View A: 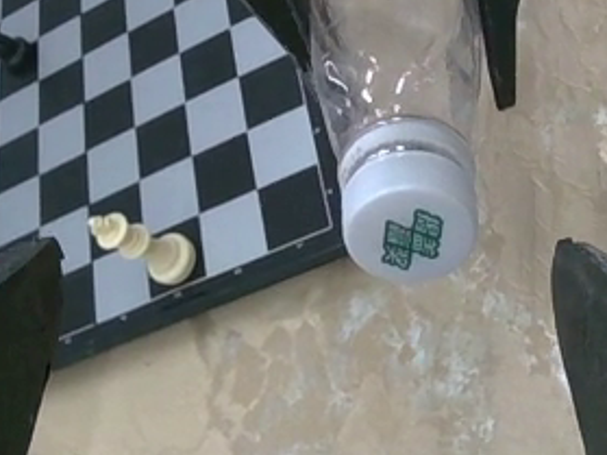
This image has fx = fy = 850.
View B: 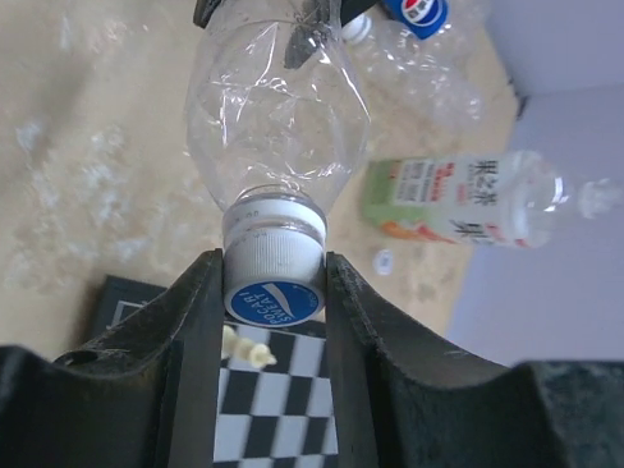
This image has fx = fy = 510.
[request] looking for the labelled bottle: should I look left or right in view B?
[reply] right
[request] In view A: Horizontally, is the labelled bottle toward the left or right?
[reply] right
